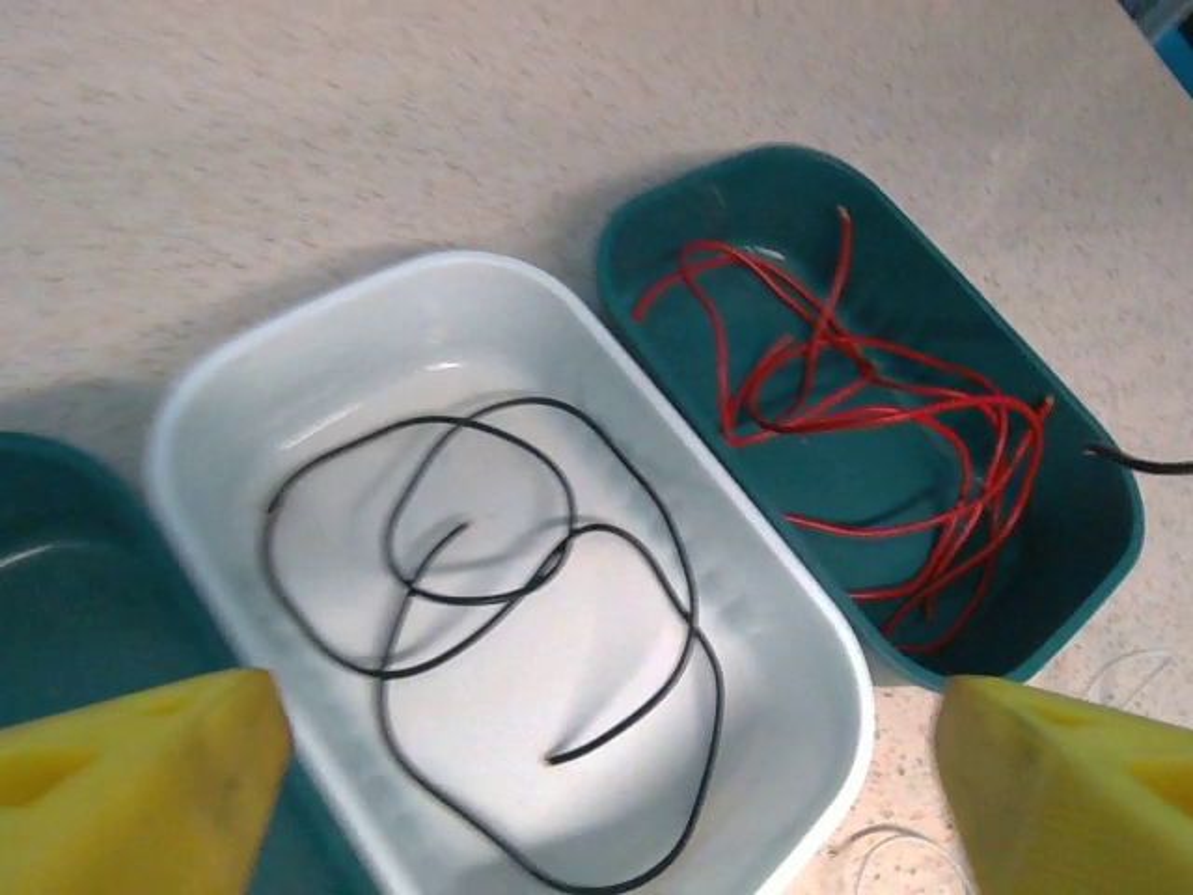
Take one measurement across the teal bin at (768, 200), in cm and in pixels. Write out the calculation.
Physical span ≈ 24.4 cm
Opposite edges: (693, 172), (1066, 640)
Span in pixels = √((1066 − 693)² + (640 − 172)²) = 598 px
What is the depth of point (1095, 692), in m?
0.34
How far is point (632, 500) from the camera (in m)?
0.31
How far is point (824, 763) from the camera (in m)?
0.24
